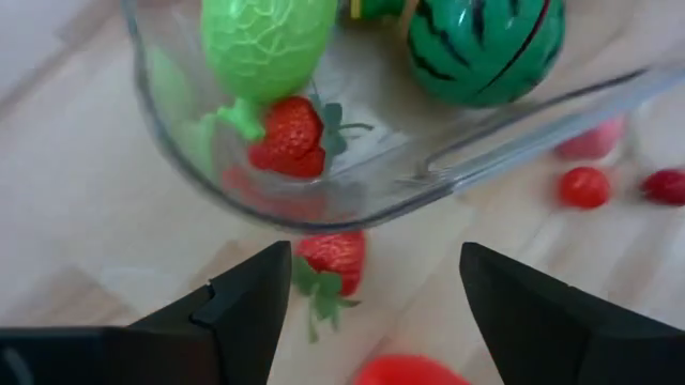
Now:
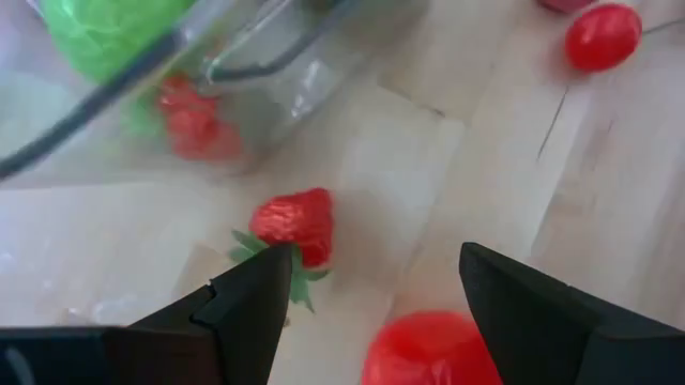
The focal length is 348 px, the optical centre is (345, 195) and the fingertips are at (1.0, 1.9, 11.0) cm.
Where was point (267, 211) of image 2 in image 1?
[325, 240]
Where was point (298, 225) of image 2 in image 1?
[350, 259]
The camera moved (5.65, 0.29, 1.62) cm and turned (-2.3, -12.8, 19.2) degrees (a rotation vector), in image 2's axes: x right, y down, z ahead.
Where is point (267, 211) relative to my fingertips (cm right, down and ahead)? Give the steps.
Same point in image 1: (325, 240)
Lens distortion: small
Without the rotation = (325, 240) rotated by (2.3, 12.8, -19.2) degrees = (416, 218)
Disparity in x = 416 - 267 = 149 px
Pixels from centre = 416 - 345 = 71 px
Depth = (focal length * move right - pixels from centre * move ahead) / disparity = (348 * 5.65 - 71 * 1.62) / 149 = (1966.2 - 115.02) / 149 = 1851.18 / 149 = 12.4 cm
Right of the camera = (x - centre x) * depth / focal length = (267 - 345) * 12.4 / 348 = -2.8 cm
Down from the camera = (y - centre y) * depth / focal length = (211 - 195) * 12.4 / 348 = 0.6 cm
From the fingertips = (right, down, depth) - fingertips = (-2.8, 0.6, 12.4) - (1.0, 1.9, 11.0) = (-3.8, -1.3, 1.4) cm
Between the fingers? no
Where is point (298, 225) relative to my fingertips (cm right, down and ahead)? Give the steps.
Same point in image 1: (350, 259)
Lens distortion: small
Without the rotation = (350, 259) rotated by (2.3, 12.8, -19.2) degrees = (447, 228)
Disparity in x = 447 - 298 = 149 px
Pixels from centre = 447 - 345 = 102 px
Depth = (focal length * move right - pixels from centre * move ahead) / disparity = (348 * 5.65 - 102 * 1.62) / 149 = (1966.2 - 165.24) / 149 = 1800.96 / 149 = 12.1 cm
Right of the camera = (x - centre x) * depth / focal length = (298 - 345) * 12.1 / 348 = -1.6 cm
Down from the camera = (y - centre y) * depth / focal length = (225 - 195) * 12.1 / 348 = 1.0 cm
From the fingertips = (right, down, depth) - fingertips = (-1.6, 1.0, 12.1) - (1.0, 1.9, 11.0) = (-2.6, -0.9, 1.1) cm
Between the fingers? maybe
